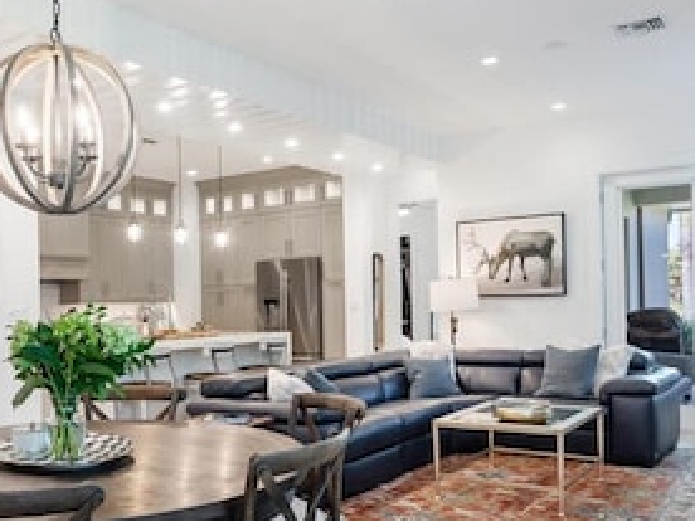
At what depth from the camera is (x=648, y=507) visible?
466cm

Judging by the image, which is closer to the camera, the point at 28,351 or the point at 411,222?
the point at 28,351

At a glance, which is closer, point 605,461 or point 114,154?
point 114,154

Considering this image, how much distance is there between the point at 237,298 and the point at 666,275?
18.0 ft

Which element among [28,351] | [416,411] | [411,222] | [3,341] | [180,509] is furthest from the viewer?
[411,222]

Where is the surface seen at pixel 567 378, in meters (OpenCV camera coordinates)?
(1.68, 0.94, 6.37)

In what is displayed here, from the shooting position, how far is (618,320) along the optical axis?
7.88 meters

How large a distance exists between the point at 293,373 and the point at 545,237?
383 cm

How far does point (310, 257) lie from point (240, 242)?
46.6 inches

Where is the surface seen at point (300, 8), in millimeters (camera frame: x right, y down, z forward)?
(-302, -1493, 4635)

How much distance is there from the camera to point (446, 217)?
28.4 ft

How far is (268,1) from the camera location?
176 inches

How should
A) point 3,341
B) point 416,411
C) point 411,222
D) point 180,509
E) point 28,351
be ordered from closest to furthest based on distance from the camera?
point 180,509 → point 28,351 → point 3,341 → point 416,411 → point 411,222

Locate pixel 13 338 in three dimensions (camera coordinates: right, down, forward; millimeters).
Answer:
(-1025, 240, 2216)

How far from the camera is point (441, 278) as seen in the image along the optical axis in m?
8.68

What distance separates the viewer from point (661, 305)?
770 centimetres

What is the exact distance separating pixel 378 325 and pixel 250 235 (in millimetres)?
2502

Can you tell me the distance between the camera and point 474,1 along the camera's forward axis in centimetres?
478

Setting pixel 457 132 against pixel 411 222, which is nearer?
pixel 457 132

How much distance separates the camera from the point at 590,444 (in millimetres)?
5895

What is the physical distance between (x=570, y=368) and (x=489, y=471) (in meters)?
1.37

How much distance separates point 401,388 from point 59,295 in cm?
487

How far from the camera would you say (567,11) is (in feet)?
16.6
